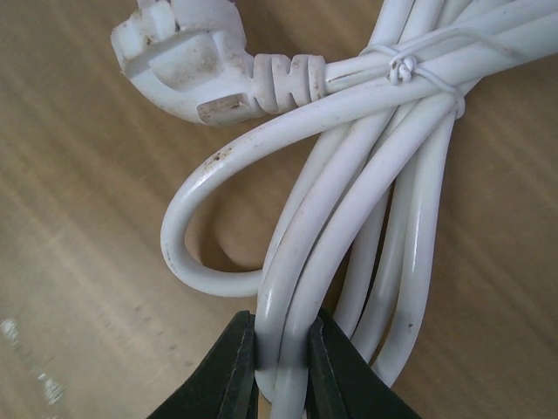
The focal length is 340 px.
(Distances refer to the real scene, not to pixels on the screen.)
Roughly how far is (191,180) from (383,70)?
0.05 metres

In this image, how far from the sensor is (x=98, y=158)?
113 mm

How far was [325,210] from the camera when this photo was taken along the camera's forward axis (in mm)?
79

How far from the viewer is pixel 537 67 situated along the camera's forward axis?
0.10 metres

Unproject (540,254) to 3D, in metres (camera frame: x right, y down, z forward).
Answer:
(0.074, 0.012, 0.096)

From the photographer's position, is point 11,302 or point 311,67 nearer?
point 311,67

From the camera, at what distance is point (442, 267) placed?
3.89 inches

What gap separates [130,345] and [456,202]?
11.0 cm

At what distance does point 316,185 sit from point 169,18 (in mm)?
51

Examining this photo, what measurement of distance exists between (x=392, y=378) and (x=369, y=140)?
6.5 centimetres

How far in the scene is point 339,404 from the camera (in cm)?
5.3

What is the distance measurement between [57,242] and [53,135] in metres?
0.04

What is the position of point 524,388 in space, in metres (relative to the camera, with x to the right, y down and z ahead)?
(0.069, 0.050, 0.095)

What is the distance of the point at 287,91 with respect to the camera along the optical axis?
8.5 centimetres

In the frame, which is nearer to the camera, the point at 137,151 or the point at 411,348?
the point at 411,348

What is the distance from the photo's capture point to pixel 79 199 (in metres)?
0.11

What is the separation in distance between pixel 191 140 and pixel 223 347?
0.222 ft

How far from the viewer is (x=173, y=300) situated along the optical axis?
0.11 m

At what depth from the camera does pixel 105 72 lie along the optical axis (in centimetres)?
11.4

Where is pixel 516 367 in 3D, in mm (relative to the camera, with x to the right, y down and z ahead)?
(67, 44, 95)

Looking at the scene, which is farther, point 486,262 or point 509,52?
point 486,262
